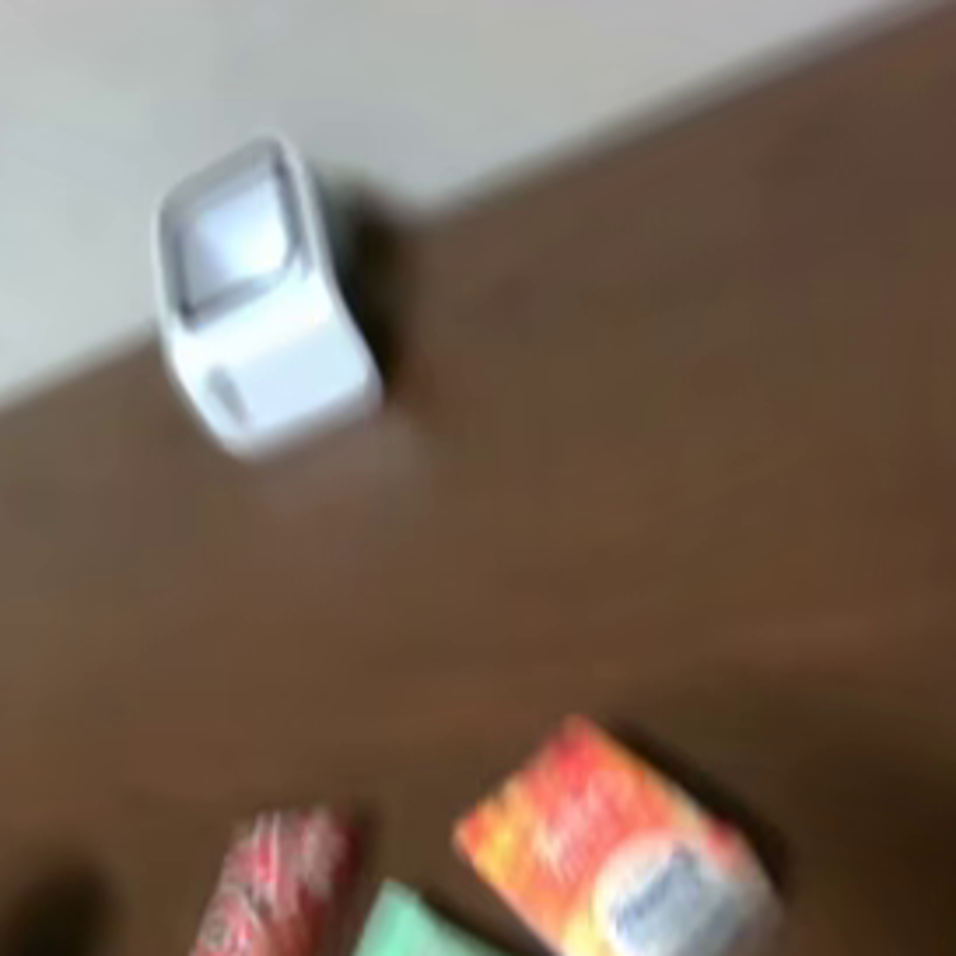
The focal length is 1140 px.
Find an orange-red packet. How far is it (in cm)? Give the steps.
Position in the image: (632, 880)
Edges: (546, 942), (693, 801)
Span in the image = √((693 - 546)² + (942 - 801)²) = 204 px
True span ≈ 5.5 cm
Distance = focal length · true span / span in the image = 1140 · 5.5 / 204 = 30.7 cm
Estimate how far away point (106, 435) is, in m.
0.629
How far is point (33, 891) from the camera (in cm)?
44.1
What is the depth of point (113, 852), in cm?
43.0
